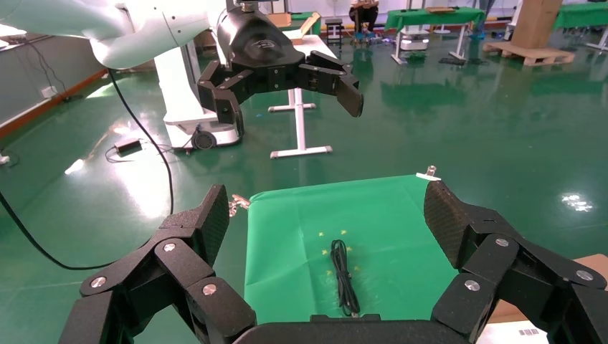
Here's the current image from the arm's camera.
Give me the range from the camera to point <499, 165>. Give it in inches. About 82.3 in.
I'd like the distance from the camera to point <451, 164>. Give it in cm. About 212.5 cm.
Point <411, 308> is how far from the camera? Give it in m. About 0.617 m.
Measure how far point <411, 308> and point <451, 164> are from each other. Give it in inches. About 68.2 in.
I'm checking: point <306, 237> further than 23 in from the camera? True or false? True.
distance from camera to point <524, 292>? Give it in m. About 0.094 m.
